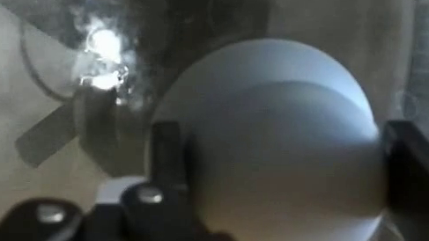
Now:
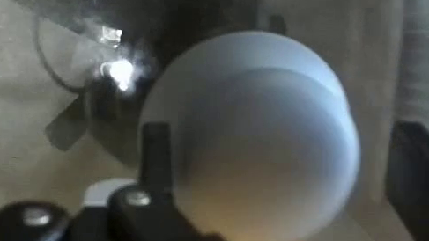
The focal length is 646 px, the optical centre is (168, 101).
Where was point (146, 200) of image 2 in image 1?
on the gripper
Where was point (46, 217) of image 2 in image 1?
on the gripper
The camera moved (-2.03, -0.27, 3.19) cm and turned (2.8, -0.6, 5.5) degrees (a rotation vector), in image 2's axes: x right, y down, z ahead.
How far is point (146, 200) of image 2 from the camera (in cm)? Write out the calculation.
Same point in image 1: it moves with the camera, so can't triangulate
Depth by eye ≈ 12.4 cm
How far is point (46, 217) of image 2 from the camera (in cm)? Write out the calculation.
Same point in image 1: it moves with the camera, so can't triangulate
Depth by eye ≈ 11.5 cm
